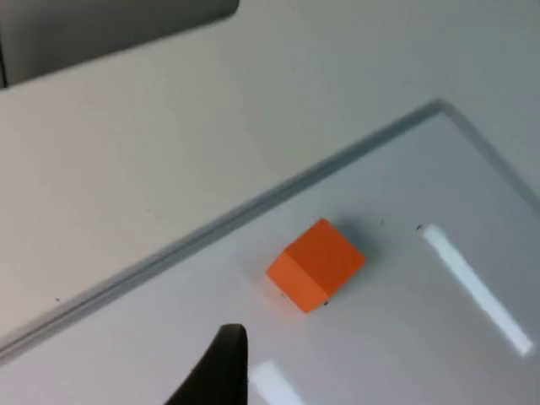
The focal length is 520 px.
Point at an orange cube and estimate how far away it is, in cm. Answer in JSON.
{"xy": [315, 265], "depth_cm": 39.3}
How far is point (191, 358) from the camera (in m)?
0.385
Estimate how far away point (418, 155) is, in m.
0.559
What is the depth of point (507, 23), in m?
0.749
